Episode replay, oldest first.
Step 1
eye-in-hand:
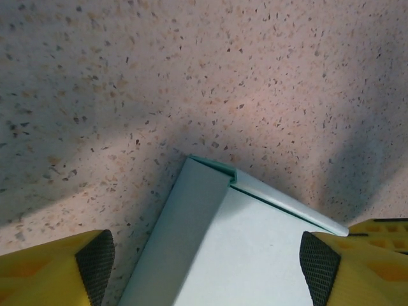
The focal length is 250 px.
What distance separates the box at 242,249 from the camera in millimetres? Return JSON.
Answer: {"value_mm": 108}
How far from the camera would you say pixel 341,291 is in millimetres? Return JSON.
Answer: {"value_mm": 68}
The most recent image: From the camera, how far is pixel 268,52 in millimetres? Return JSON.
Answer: {"value_mm": 151}
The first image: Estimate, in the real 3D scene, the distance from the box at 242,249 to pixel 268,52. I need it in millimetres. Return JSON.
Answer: {"value_mm": 114}
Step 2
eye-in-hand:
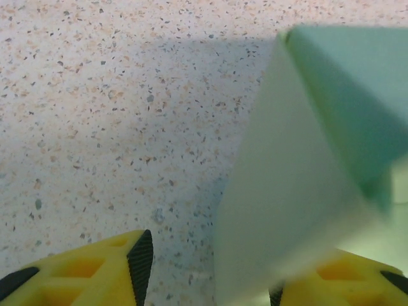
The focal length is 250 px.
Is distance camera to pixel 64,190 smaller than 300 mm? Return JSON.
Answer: {"value": true}
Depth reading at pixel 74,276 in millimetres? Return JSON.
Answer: {"value_mm": 67}
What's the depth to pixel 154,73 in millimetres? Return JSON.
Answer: {"value_mm": 159}
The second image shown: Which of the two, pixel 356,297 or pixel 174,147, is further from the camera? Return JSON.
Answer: {"value": "pixel 174,147"}
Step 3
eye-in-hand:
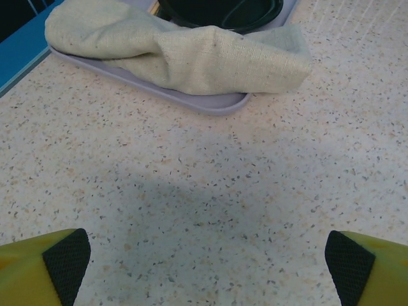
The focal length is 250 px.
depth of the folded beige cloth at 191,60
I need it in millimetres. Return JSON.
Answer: {"value_mm": 201}
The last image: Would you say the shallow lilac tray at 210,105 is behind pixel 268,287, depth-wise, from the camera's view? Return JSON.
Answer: {"value": true}
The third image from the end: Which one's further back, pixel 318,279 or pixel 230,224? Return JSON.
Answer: {"value": "pixel 230,224"}
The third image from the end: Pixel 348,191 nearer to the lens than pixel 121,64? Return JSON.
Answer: {"value": false}
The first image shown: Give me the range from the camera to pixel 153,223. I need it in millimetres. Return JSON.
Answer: {"value_mm": 132}
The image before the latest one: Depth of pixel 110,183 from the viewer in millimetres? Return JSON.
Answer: {"value_mm": 138}
